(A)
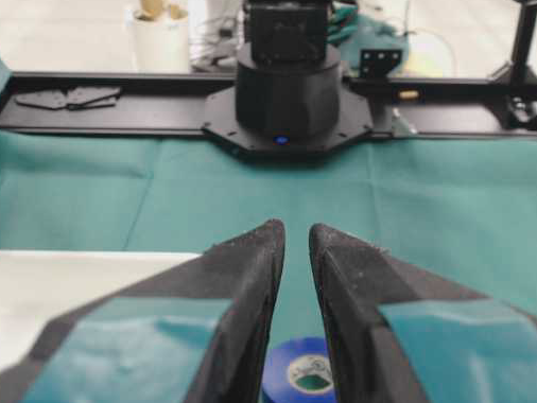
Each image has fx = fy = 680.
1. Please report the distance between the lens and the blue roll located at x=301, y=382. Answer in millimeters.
495
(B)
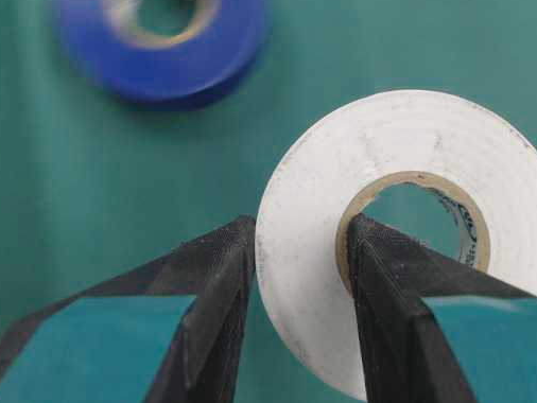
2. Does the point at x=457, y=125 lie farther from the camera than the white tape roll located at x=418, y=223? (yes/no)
No
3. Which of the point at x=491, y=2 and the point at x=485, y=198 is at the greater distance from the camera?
point at x=491, y=2
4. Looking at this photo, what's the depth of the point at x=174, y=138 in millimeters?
252
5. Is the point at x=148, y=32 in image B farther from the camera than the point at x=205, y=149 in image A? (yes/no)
No
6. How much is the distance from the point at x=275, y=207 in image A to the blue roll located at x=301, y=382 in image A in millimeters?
238
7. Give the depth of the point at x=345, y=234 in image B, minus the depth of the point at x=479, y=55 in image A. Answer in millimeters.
-2994
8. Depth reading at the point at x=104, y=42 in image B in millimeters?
241
